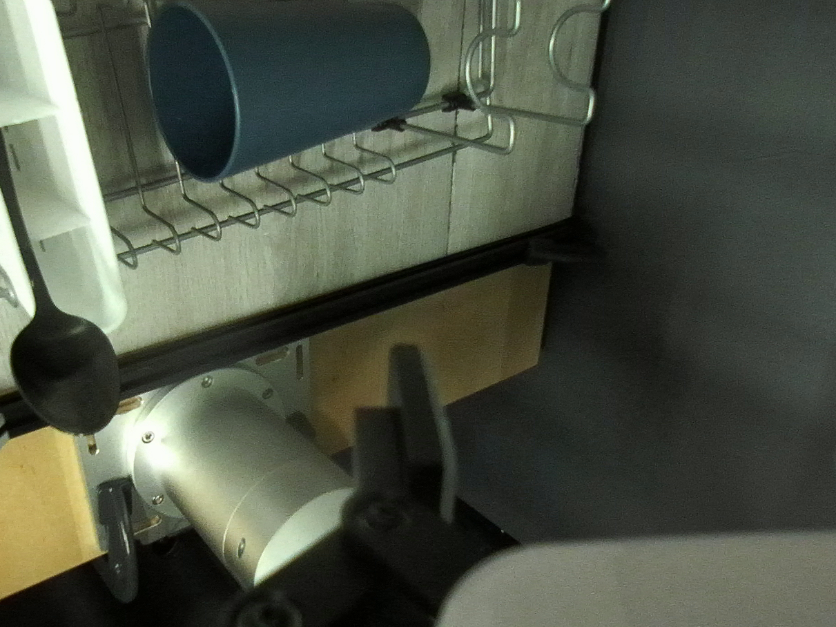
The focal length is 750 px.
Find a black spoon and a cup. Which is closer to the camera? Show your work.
Black spoon: pixel (63, 367), depth ~ 29.9 cm
Cup: pixel (290, 72), depth ~ 37.5 cm
Compare the depths: 29.9 < 37.5
Closer to the camera: black spoon
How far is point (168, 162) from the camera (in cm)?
45.5
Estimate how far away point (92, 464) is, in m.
0.514
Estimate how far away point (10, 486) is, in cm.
48.7
